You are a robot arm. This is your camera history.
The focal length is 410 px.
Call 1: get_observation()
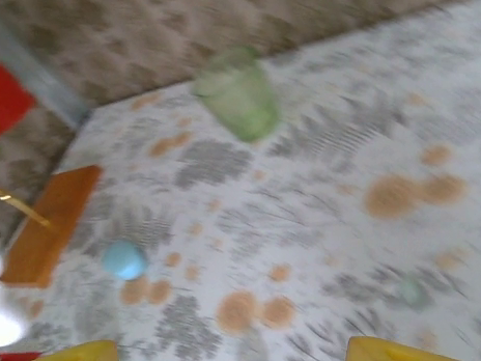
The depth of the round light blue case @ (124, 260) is 45.4 centimeters.
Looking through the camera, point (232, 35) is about 63.6 centimeters away.
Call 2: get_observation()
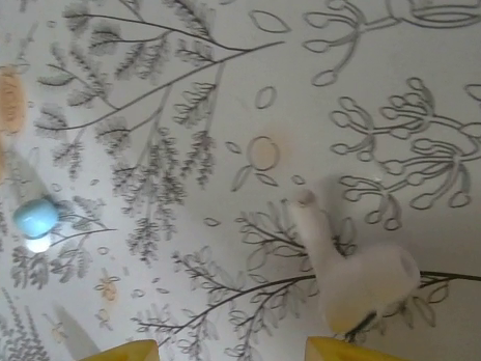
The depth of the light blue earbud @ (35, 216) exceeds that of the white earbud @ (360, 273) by 7.0 centimeters.
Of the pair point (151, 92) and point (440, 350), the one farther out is point (151, 92).
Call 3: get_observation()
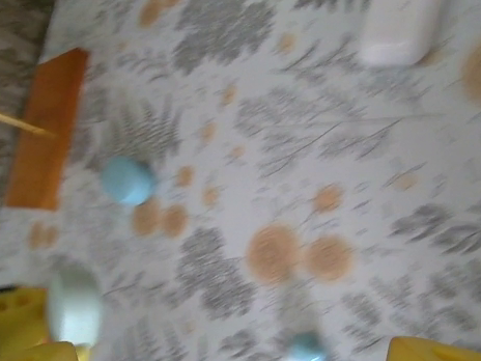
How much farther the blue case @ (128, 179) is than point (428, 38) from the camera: 12.0 centimeters.
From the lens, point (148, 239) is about 36.2 centimeters away.
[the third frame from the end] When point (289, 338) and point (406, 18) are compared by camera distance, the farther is point (406, 18).
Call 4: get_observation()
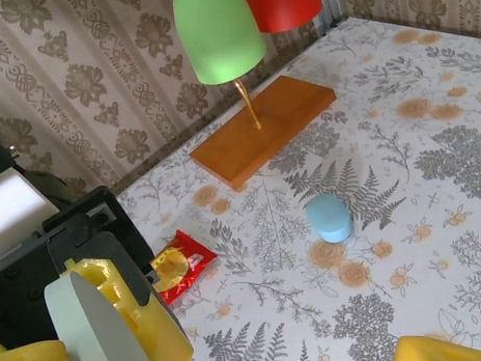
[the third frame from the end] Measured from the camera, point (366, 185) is 8.9 centimeters away.
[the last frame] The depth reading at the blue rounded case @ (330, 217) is 44.0 centimeters.
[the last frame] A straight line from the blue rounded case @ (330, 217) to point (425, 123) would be 18.9 centimeters long.
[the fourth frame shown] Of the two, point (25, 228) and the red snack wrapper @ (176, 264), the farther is the red snack wrapper @ (176, 264).
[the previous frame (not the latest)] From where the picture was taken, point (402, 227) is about 22.9 centimeters away.
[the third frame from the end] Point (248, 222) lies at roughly 11.1 centimeters from the camera.
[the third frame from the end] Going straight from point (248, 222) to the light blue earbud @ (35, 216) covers 10.1 centimeters.
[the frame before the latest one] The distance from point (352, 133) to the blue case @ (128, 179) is 20.0 centimeters.
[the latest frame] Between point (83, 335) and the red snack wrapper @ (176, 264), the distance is 41.0 centimeters.
